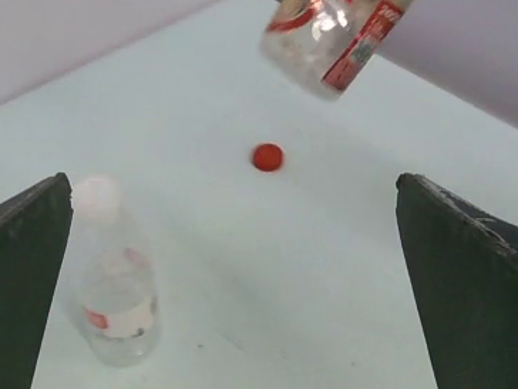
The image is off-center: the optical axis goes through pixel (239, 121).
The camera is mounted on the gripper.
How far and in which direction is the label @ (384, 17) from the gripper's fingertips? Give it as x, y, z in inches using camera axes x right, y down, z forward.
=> [3.1, -2.9, 5.9]
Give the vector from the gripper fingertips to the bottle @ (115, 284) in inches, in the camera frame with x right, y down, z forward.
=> [-3.7, 4.3, 11.1]
